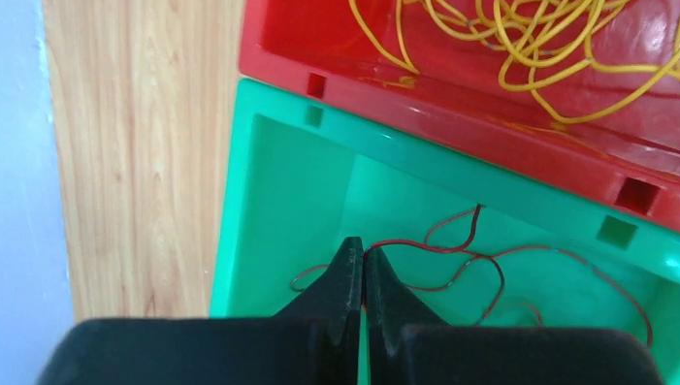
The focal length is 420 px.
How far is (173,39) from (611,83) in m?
0.253

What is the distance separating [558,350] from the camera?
0.105ft

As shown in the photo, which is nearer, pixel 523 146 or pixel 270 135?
pixel 523 146

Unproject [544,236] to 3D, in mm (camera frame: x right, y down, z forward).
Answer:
(87, 19, 172)

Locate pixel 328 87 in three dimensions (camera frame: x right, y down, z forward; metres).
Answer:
(-0.003, -0.031, 0.125)

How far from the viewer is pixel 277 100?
139 mm

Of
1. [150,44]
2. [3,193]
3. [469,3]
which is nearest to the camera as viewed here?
[469,3]

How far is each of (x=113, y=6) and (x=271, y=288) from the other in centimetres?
24.4

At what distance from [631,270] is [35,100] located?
0.448m

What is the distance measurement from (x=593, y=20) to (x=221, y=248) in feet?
0.504

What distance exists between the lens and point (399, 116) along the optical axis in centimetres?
11.5

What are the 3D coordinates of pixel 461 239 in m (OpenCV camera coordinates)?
(0.057, 0.022, 0.193)

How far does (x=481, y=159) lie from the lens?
0.344 ft

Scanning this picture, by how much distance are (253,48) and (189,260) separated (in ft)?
0.727

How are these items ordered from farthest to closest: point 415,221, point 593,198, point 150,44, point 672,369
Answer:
point 150,44
point 415,221
point 672,369
point 593,198

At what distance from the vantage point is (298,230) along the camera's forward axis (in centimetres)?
19.6

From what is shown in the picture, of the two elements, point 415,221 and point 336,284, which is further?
point 415,221

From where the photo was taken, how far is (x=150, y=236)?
0.342 meters

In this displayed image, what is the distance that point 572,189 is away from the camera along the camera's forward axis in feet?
0.307

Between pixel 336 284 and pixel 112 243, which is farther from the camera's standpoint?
pixel 112 243

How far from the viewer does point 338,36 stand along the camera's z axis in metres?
0.158

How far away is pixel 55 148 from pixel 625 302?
45.0 centimetres

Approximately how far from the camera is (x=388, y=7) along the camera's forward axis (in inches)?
7.30
